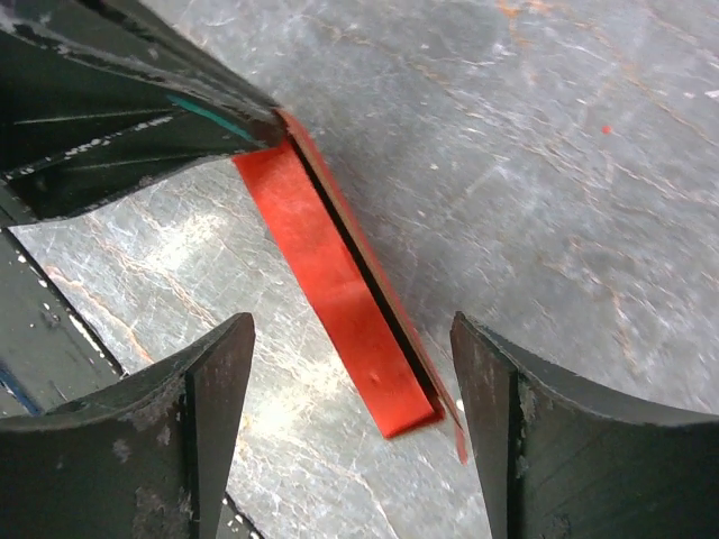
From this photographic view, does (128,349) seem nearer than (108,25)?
No

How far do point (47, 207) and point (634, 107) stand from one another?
264 millimetres

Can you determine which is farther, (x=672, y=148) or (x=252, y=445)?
(x=252, y=445)

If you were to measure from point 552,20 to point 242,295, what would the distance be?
0.223 metres

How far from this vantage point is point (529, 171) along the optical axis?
235 mm

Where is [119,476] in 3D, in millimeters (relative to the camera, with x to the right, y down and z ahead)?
(-36, 32, 66)

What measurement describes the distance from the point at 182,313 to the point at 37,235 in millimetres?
99

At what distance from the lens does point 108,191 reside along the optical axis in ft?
0.443

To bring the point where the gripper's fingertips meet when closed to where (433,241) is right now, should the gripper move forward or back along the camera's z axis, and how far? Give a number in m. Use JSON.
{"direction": "forward", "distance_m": 0.094}

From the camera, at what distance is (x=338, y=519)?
26.7cm

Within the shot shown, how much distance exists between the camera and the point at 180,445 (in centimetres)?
8.9

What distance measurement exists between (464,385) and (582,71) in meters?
0.186

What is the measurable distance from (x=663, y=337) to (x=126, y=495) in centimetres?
26.8

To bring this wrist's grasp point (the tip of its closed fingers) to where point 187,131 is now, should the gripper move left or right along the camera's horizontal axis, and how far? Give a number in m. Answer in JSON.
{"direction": "left", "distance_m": 0.049}

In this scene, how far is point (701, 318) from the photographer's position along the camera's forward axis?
0.238 meters

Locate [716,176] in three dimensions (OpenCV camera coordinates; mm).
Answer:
(189, -49, 229)

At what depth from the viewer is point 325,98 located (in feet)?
0.779

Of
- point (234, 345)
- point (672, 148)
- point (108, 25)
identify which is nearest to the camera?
point (108, 25)

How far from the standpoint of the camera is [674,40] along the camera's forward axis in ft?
0.729

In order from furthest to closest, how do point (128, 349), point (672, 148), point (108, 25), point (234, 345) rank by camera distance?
1. point (128, 349)
2. point (672, 148)
3. point (234, 345)
4. point (108, 25)

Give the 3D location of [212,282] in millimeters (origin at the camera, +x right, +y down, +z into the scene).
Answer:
(-84, 7, 254)

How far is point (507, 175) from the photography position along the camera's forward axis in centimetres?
23.6

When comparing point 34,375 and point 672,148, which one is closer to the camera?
point 672,148

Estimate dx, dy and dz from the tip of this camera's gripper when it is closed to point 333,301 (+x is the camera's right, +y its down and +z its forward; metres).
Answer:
(-0.007, -0.006, 0.017)

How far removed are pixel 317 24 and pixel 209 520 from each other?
0.759ft

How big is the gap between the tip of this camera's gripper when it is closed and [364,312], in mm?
17

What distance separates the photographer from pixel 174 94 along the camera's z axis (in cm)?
11.8
